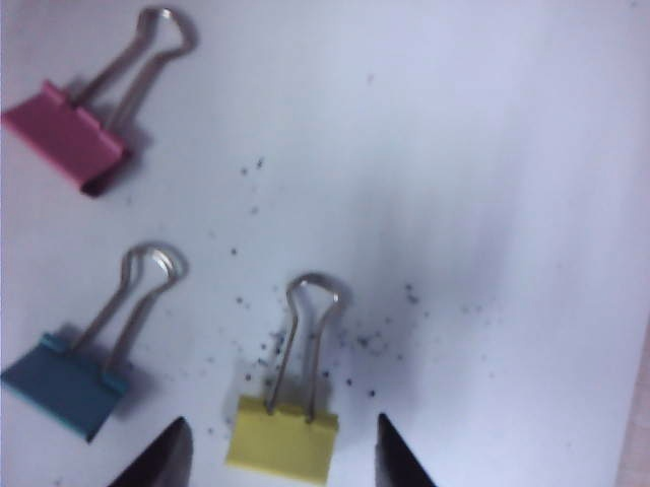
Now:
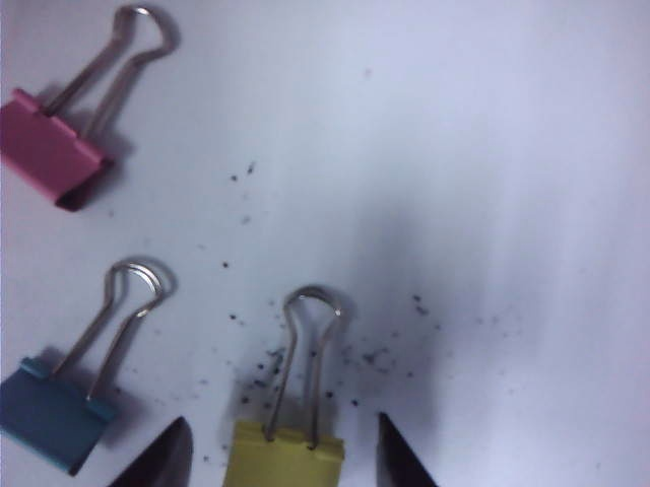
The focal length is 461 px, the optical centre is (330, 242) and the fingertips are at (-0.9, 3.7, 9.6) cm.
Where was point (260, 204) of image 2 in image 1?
[266, 196]
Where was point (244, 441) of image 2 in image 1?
[246, 416]
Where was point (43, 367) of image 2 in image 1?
[61, 343]
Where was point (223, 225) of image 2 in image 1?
[232, 215]
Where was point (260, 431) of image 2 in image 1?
[262, 406]
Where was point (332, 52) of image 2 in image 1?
[336, 55]
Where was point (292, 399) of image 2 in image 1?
[292, 378]
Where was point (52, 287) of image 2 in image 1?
[72, 268]
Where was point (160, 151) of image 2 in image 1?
[177, 144]
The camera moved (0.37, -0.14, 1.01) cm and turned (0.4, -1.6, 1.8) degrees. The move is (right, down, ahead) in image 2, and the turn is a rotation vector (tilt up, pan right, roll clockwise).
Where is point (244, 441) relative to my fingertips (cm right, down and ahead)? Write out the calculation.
Match in image 1: (246, 416)
Lens distortion: small
Corrected for the turn = (246, 416) rotated by (-0.4, 1.6, -1.8) degrees = (265, 421)
Parallax in x = 265 − 244 = 21 px
Pixels from centre = 265 − 330 = -65 px
Depth = (focal length × move right − pixels from centre × move ahead) ÷ parallax = (461 × 0.37 − (-65) × 1.01) ÷ 21 = (170.57 − (-65.65)) ÷ 21 = 236.22 ÷ 21 = 11.2 cm
Right of the camera = (x − centre x) × depth ÷ focal length = (244 − 330) × 11.2 ÷ 461 = -2.1 cm
Down from the camera = (y − centre y) × depth ÷ focal length = (441 − 242) × 11.2 ÷ 461 = 4.8 cm
From the fingertips = (right, down, depth) − fingertips = (-2.1, 4.8, 11.2) − (-0.9, 3.7, 9.6) = (-1.2, 1.1, 1.6) cm
Between the fingers? no
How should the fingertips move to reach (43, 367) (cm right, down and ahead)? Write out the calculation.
Match in image 1: (61, 343)
Lens distortion: small
Corrected for the turn = (61, 343) rotated by (-0.4, 1.6, -1.8) degrees = (81, 353)
Parallax in x = 81 − 43 = 38 px
Pixels from centre = 81 − 330 = -249 px
Depth = (focal length × move right − pixels from centre × move ahead) ÷ parallax = (461 × 0.37 − (-249) × 1.01) ÷ 38 = (170.57 − (-251.49)) ÷ 38 = 422.06 ÷ 38 = 11.1 cm
Right of the camera = (x − centre x) × depth ÷ focal length = (43 − 330) × 11.1 ÷ 461 = -6.9 cm
Down from the camera = (y − centre y) × depth ÷ focal length = (367 − 242) × 11.1 ÷ 461 = 3.0 cm
From the fingertips = (right, down, depth) − fingertips = (-6.9, 3.0, 11.1) − (-0.9, 3.7, 9.6) = (-6.0, -0.7, 1.5) cm
Between the fingers? no
